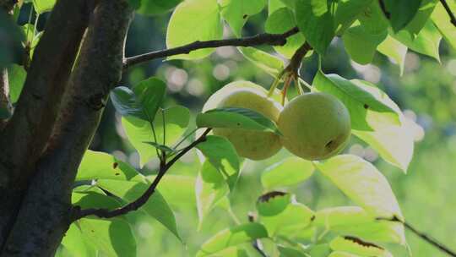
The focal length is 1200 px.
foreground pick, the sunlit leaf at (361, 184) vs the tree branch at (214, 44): The tree branch.
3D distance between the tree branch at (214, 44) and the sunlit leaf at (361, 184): 23.0cm.
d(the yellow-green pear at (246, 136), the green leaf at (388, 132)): 11.7cm.
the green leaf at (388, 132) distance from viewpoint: 98.7cm.
